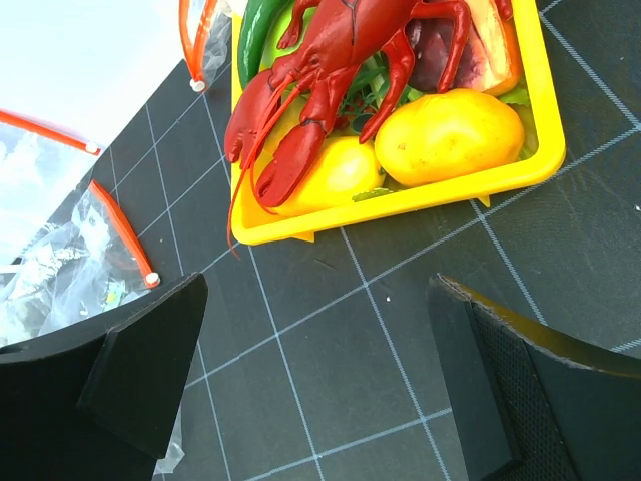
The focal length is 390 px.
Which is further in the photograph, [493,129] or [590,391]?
[493,129]

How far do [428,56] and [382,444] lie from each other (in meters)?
0.28

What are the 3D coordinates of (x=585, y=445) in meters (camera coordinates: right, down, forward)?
(0.043, 0.034, 0.063)

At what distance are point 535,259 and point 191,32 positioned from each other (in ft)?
1.33

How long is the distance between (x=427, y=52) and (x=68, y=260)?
0.56 meters

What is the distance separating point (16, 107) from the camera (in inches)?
21.45

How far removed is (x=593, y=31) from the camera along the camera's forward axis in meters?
0.26

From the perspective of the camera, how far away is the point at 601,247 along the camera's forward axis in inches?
9.25

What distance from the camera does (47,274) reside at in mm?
578

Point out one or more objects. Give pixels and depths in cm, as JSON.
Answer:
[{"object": "tray", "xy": [337, 213], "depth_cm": 27.4}]

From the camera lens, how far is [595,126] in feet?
0.81

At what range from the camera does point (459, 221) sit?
0.940 ft

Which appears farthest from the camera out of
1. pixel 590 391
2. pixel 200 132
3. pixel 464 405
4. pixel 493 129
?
pixel 200 132

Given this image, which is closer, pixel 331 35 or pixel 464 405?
pixel 464 405

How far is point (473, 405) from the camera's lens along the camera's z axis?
108 millimetres

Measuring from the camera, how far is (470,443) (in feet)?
0.36

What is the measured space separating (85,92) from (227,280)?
1.235 feet

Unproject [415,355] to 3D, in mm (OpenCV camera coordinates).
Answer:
(69, 85, 290)
